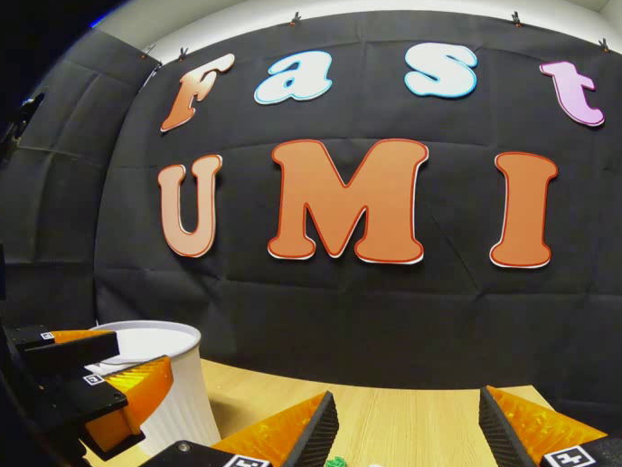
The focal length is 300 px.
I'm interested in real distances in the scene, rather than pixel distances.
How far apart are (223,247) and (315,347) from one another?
1.099 ft

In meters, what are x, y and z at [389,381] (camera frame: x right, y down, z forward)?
(0.158, 0.378, 0.557)

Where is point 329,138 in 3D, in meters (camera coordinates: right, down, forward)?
(0.027, -0.220, 0.564)

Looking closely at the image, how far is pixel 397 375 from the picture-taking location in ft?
1.805

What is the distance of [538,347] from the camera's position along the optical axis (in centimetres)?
43.4

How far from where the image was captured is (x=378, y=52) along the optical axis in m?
0.527

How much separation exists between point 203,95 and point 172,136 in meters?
0.144

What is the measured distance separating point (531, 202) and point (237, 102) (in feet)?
2.323

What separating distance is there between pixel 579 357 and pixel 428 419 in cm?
40.8

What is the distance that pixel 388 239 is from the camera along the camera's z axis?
53.0cm

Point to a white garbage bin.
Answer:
[179, 385]

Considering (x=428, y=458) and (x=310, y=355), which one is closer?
(x=428, y=458)

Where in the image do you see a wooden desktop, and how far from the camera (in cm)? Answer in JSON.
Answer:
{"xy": [432, 440], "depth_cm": 35.8}

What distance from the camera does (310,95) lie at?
0.573 m

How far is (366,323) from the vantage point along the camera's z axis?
0.563 m

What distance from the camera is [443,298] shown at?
0.507 meters

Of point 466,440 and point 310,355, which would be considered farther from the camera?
point 310,355

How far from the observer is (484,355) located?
481 mm
